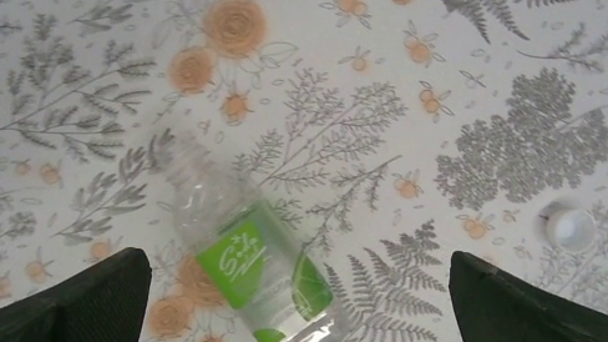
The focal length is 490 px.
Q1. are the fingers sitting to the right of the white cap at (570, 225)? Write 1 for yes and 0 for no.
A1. 0

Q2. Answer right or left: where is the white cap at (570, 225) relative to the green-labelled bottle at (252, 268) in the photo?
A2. Right

